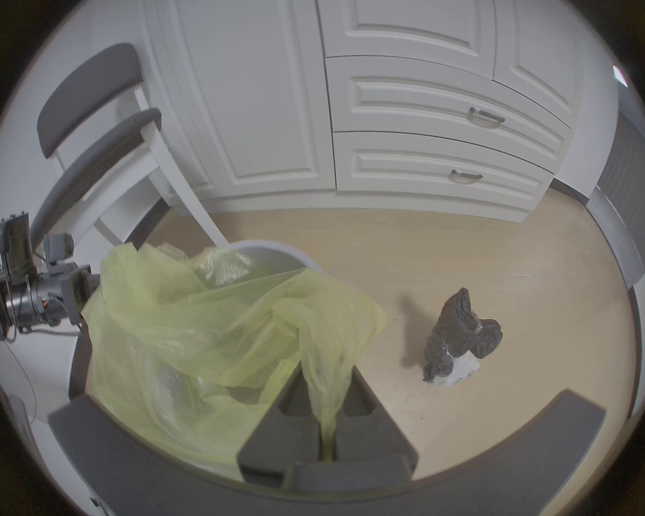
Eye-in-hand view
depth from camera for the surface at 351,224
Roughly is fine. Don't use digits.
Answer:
fifty-five centimetres
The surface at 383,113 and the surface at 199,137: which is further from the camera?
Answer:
the surface at 199,137
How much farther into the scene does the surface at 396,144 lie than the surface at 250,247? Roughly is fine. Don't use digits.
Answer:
eighteen centimetres
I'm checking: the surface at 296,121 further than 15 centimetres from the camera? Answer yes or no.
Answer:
yes
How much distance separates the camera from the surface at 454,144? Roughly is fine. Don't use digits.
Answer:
thirty-four centimetres
